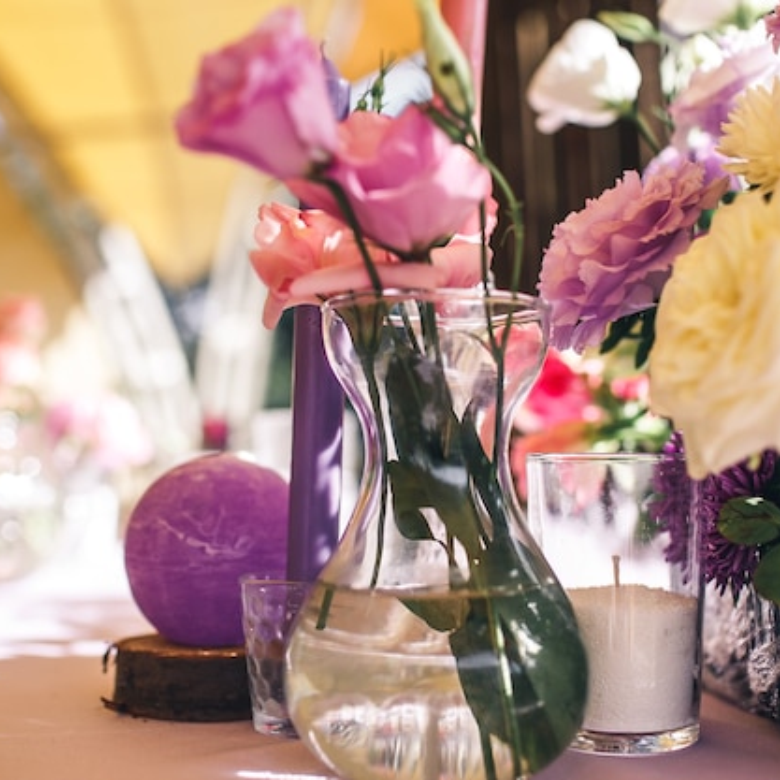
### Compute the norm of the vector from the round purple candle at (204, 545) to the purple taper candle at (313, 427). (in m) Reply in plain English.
It's about 0.074m.

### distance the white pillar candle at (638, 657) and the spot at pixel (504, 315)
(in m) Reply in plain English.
It comes to 0.146m.

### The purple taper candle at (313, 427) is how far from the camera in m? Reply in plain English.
The depth is 0.818m.

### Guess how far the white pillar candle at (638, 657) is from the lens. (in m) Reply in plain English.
Approximately 0.719m.

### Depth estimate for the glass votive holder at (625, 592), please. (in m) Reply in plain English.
It's 0.726m away.

